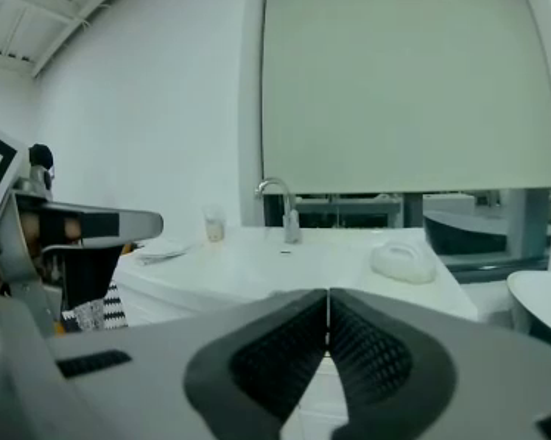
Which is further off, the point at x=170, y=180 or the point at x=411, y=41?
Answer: The point at x=170, y=180.
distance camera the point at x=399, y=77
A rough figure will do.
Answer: Approximately 22 inches.
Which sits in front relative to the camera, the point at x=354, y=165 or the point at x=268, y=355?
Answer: Closer: the point at x=268, y=355
